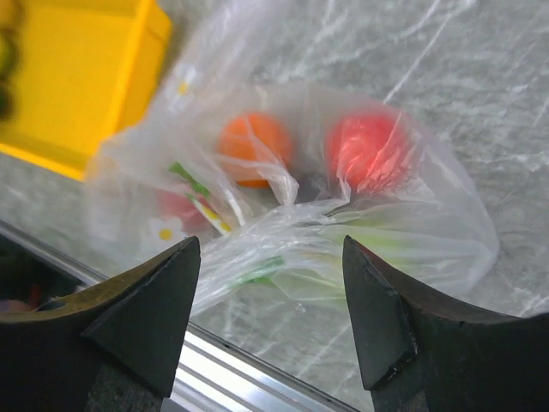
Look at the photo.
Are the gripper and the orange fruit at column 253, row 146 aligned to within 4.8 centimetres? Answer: no
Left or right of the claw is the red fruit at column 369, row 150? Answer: right
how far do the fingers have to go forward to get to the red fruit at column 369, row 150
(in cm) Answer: roughly 15.8 centimetres
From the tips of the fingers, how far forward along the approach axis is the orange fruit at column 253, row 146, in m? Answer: roughly 0.170 metres
